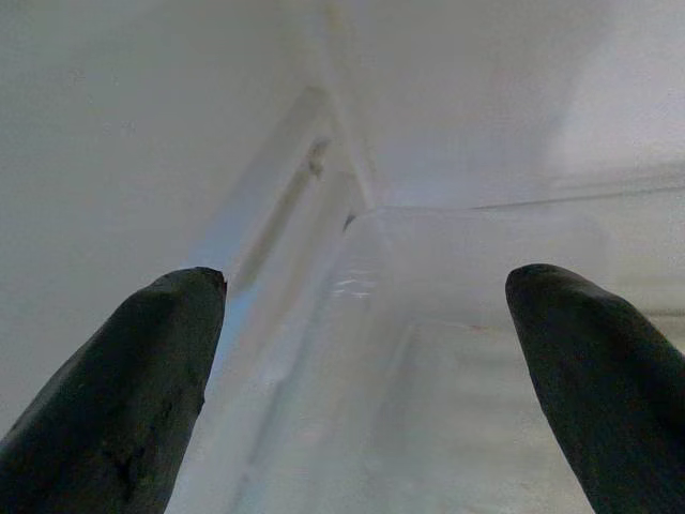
what is distance of pixel column 214, row 275 to the camera
(Unit: inches)

3.7 inches

which of pixel column 310, row 112 and pixel column 537, row 39 does the camera see from farther away

Pixel column 310, row 112

Give me the direct distance from pixel column 603, row 203 to pixel column 310, row 112. (Unit: inches)

6.8 inches

Pixel column 470, row 79 closer than 3.7 inches to the lens?

No

Work out how far pixel column 537, row 39 is from pixel column 214, row 275. (Unit: inches)

7.1 inches

What's the camera depth reading for pixel column 459, row 140 in inches?

9.4 inches

From where this photo was taken, how far away is pixel column 603, row 203 in inches?

9.4 inches

distance camera pixel column 304, row 17
(Unit: inches)

8.6 inches

